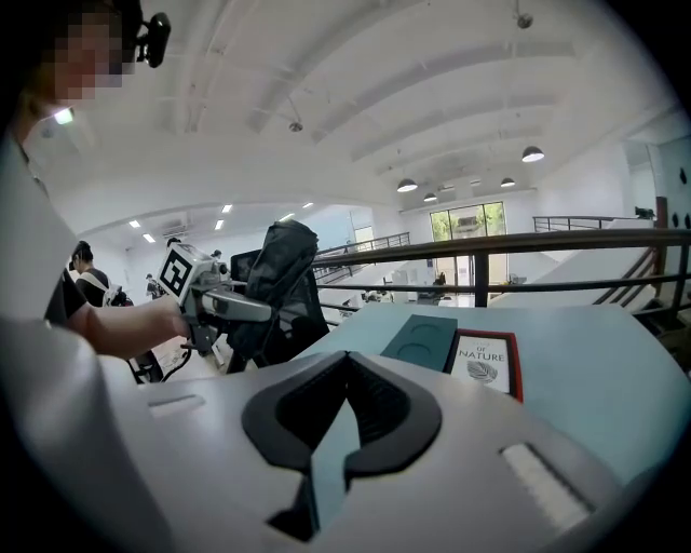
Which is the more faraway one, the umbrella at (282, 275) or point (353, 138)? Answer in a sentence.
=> Of the umbrella at (282, 275) and point (353, 138), the camera is farther from point (353, 138).
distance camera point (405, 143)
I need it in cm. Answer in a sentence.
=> The camera sees point (405, 143) at a depth of 362 centimetres.
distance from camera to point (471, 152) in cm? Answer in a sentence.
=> Point (471, 152) sits 367 centimetres from the camera.
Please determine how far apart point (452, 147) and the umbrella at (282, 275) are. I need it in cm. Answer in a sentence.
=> Going straight from point (452, 147) to the umbrella at (282, 275) covers 593 centimetres.
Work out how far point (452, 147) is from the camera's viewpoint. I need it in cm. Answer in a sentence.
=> The camera sees point (452, 147) at a depth of 360 centimetres.
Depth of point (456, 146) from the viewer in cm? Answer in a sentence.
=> By my estimate, point (456, 146) is 355 centimetres from the camera.
